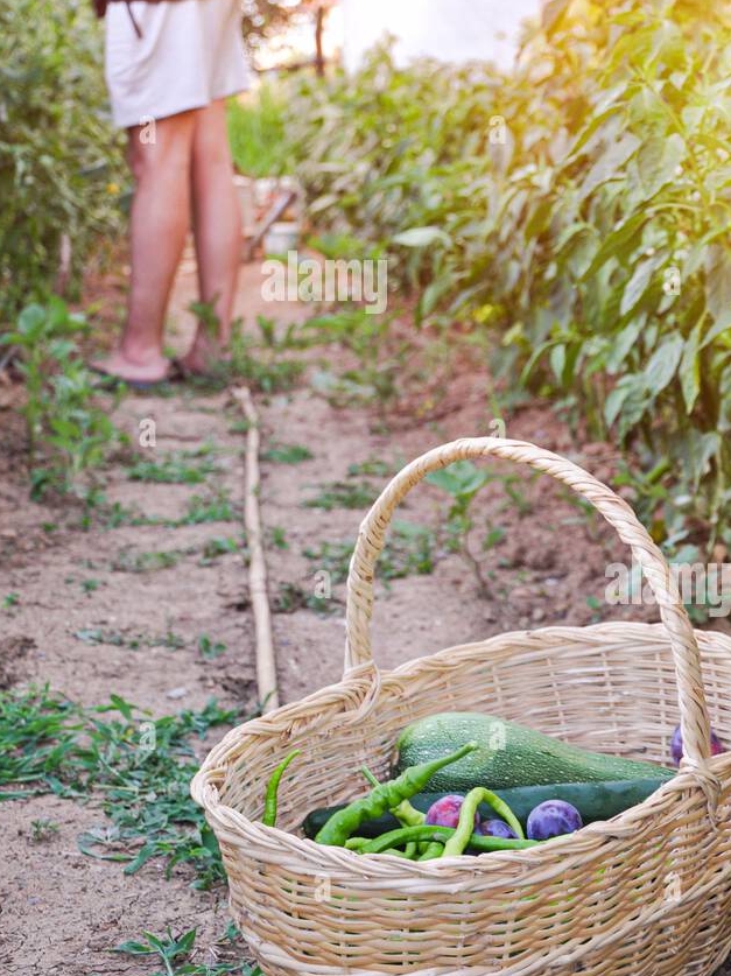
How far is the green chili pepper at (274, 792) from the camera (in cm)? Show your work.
Opposite edges: (292, 750), (270, 827)
Actual span: about 8.0 cm
Apparent span = sqrt((292 - 270)^2 + (827 - 750)^2) = 80 px
Focal length: about 1450 px
Depth = focal length * actual span / apparent span = 1450 * 8.0 / 80 = 145.0 cm
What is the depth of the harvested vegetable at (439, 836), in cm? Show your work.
Opposite edges: (346, 842), (527, 842)
Actual span: about 17.7 cm
Apparent span = 527 - 346 = 181 px
Depth = focal length * actual span / apparent span = 1450 * 17.7 / 181 = 141.8 cm
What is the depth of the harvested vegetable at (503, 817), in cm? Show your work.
Opposite edges: (445, 840), (528, 840)
Actual span: about 8.0 cm
Apparent span = 528 - 445 = 83 px
Depth = focal length * actual span / apparent span = 1450 * 8.0 / 83 = 139.8 cm
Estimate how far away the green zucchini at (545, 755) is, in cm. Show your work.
Opposite edges: (396, 769), (670, 769)
Actual span: about 30.4 cm
Apparent span = 670 - 396 = 274 px
Depth = focal length * actual span / apparent span = 1450 * 30.4 / 274 = 160.9 cm
